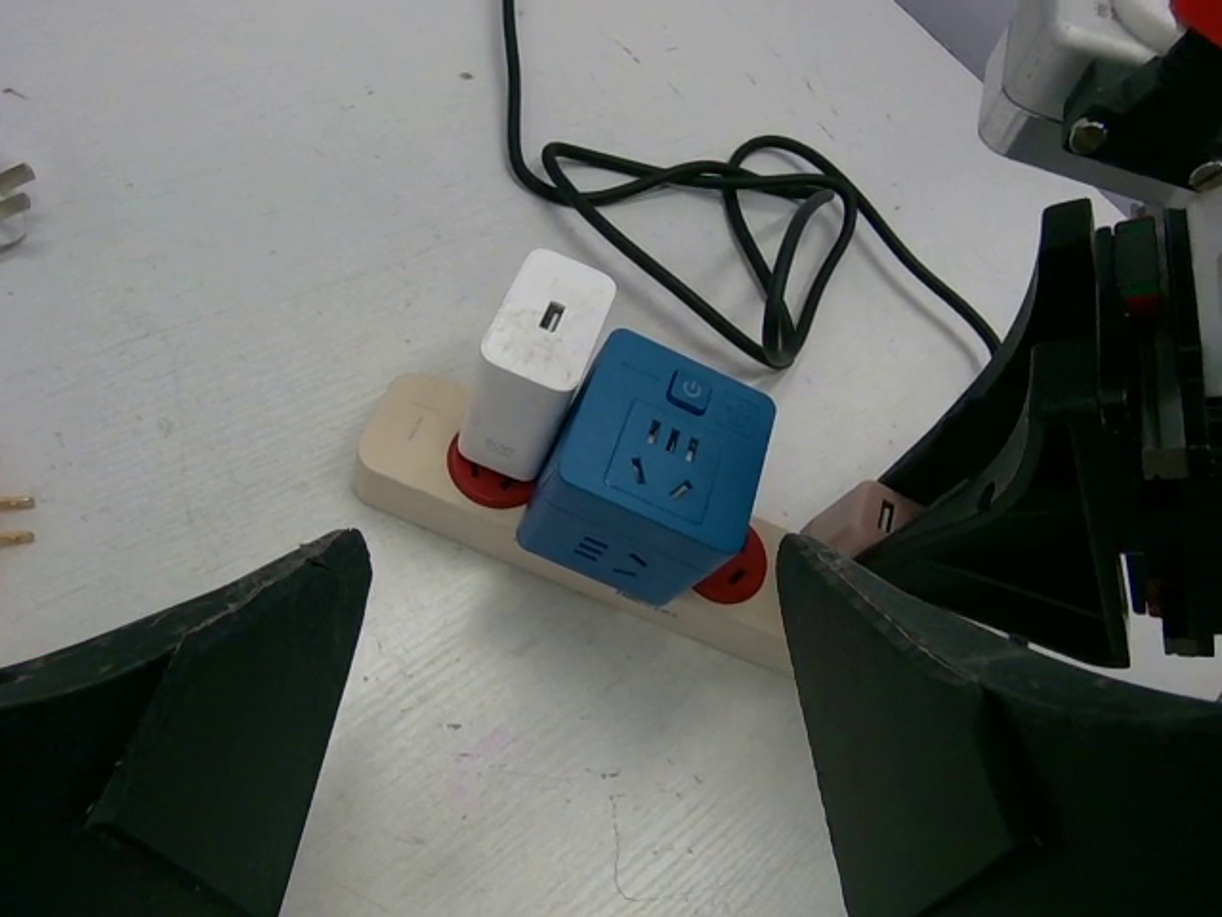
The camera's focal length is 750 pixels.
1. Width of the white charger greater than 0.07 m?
no
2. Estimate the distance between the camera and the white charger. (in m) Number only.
0.226
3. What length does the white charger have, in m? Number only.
0.077
